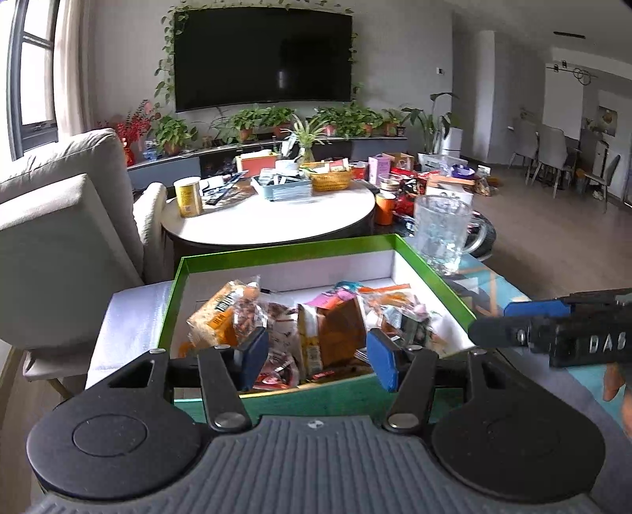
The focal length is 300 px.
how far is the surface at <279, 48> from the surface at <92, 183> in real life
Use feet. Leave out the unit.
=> 7.8
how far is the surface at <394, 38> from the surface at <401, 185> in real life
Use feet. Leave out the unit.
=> 8.1
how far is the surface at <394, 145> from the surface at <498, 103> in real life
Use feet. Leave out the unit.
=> 7.3
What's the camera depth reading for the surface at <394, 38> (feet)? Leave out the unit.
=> 7.7
